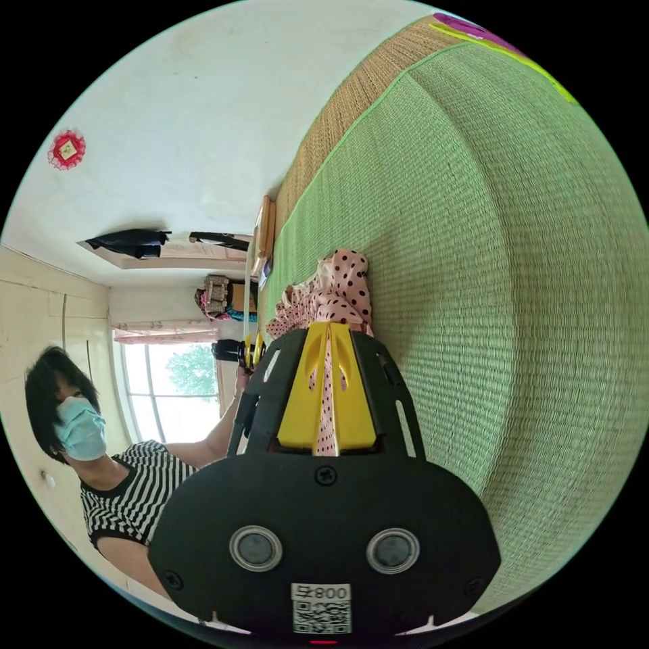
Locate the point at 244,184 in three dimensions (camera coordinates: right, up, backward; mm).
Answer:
(-432, 762, -768)

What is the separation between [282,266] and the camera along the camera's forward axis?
72.1 centimetres

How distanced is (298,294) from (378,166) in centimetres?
38.9

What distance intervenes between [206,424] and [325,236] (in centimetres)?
413.1

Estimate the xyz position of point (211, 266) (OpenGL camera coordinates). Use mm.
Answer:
(-1473, 822, -2091)

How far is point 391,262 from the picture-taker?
22.8 cm

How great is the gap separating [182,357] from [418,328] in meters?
3.78

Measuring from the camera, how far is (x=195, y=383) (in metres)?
2.97

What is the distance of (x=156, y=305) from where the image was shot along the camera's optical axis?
2.41 meters

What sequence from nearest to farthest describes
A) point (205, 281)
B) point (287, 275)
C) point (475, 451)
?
point (475, 451), point (287, 275), point (205, 281)

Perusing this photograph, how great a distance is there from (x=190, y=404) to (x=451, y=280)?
413.7 cm

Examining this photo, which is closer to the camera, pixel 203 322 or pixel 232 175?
pixel 232 175

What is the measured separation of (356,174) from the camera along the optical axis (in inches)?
10.85

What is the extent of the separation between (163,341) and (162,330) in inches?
6.65

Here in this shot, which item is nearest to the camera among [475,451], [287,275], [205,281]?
[475,451]

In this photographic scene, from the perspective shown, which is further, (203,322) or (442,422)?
(203,322)

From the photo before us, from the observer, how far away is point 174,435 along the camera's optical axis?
2.72 meters

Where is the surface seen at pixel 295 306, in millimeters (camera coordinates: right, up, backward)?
(-94, 74, -562)

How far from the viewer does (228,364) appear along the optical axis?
3187 millimetres

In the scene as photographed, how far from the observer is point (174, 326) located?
2.57 m

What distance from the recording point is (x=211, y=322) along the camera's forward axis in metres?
2.90

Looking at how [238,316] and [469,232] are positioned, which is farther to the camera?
[238,316]

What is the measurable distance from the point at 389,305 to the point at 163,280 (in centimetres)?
335.5
